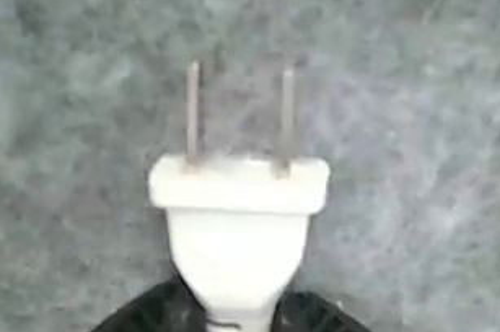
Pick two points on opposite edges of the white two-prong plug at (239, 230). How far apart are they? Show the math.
Physical size ~ 2.3 cm
Endpoints: (154, 204), (304, 250)
Size in the image = sqrt((304 - 154)**2 + (250 - 204)**2) = 157 px
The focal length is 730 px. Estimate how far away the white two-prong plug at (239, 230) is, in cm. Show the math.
Depth = focal length * physical size / size in the image = 730 * 2.3 / 157 = 10.7 cm
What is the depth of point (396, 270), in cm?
11.6
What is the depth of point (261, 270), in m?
0.110
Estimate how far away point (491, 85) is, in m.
0.106
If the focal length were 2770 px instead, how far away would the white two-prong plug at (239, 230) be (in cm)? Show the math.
Depth = focal length * physical size / size in the image = 2770 * 2.3 / 157 = 40.6 cm
